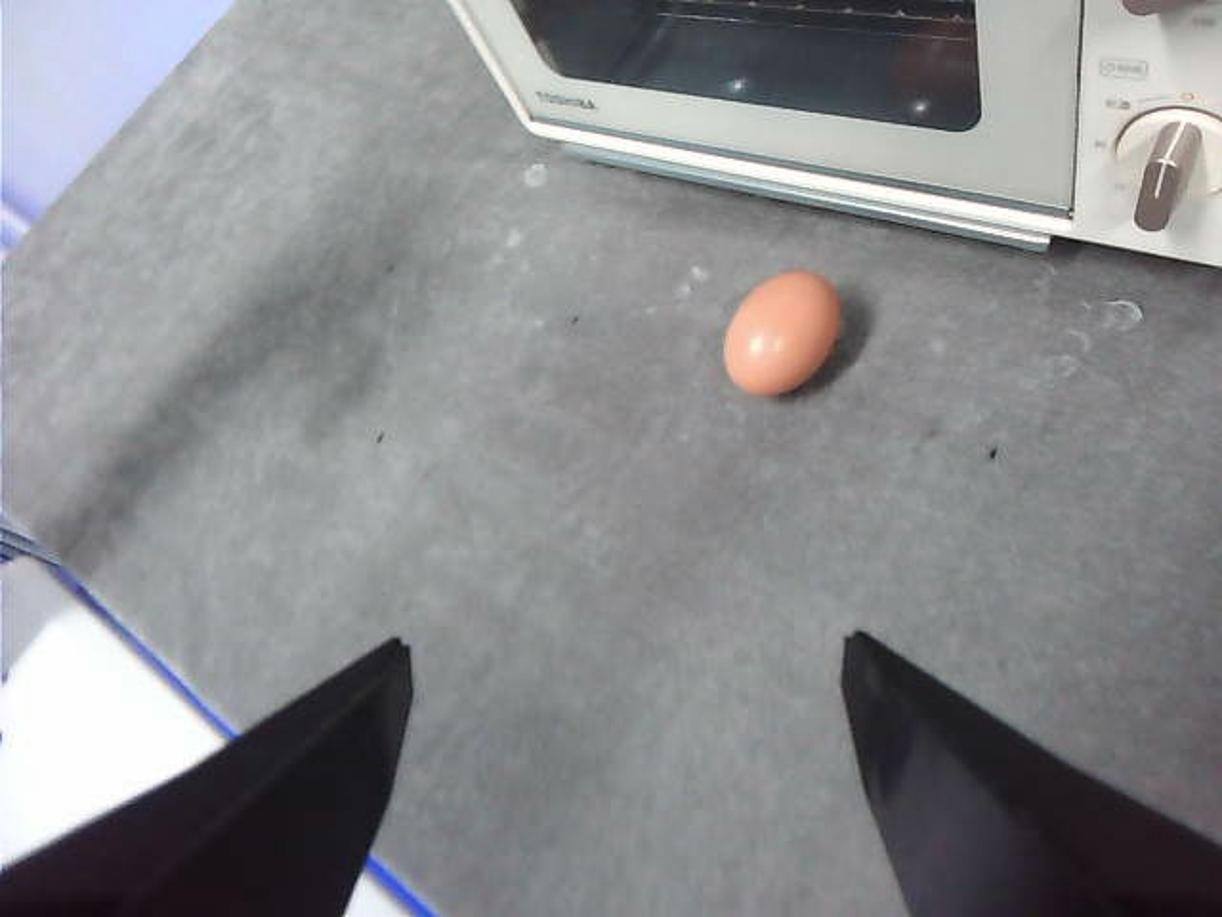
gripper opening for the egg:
4.3 cm.
